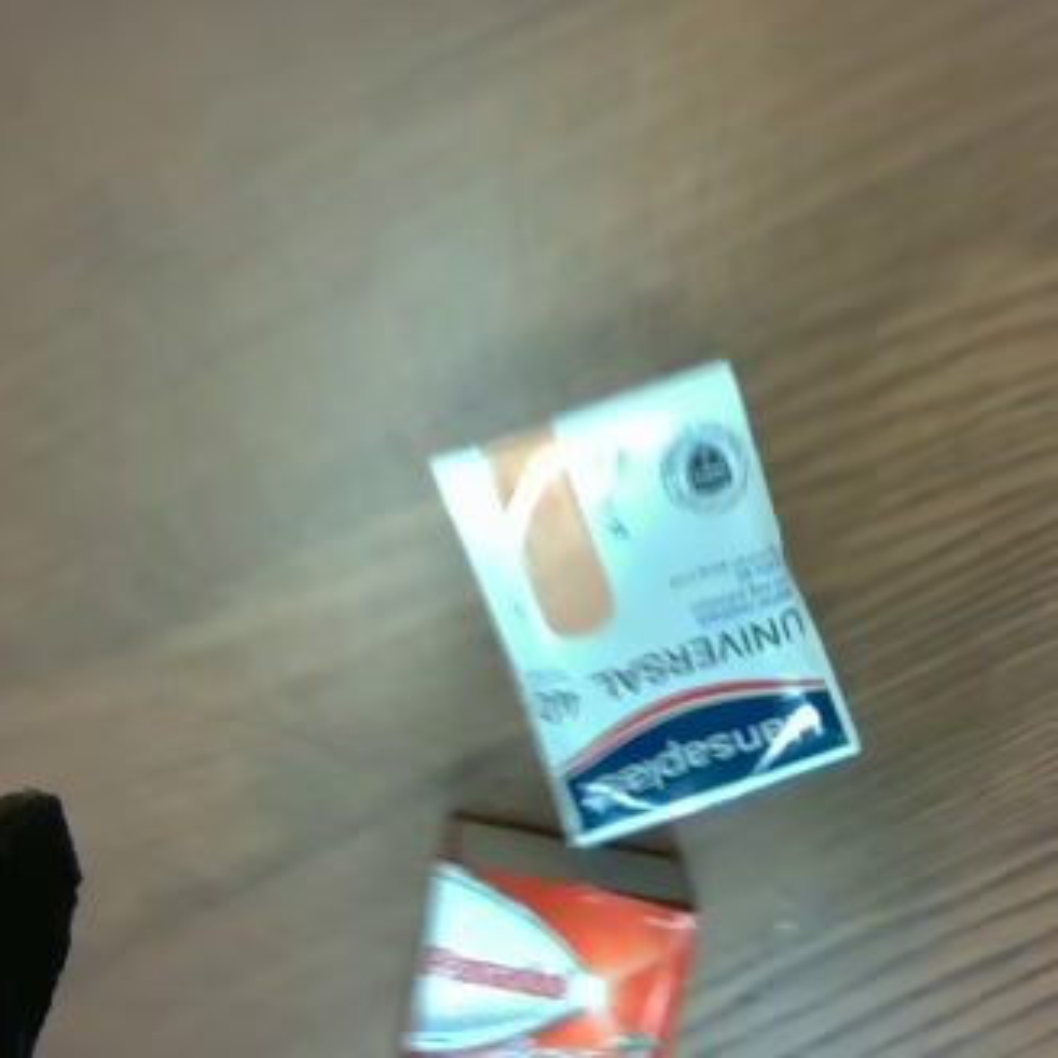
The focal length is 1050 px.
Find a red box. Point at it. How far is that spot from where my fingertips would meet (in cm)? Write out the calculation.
Where the fingertips would meet: pixel (554, 856), depth: about 9.5 cm
Red box: pixel (561, 926), depth: about 27.9 cm
Ahead = object depth - fingertip depth = 27.9 - 9.5 = 18.4 cm
Right of the fingertips: about 0.1 cm
Down from the fingertips: about 8.7 cm
Total distance = sqrt(ahead^2 + right^2 + down^2) = sqrt(18.4^2 + 0.1^2 + 8.7^2) = 20.4 cm
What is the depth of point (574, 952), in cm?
27.9
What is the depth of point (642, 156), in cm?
29.4
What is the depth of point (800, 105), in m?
0.294
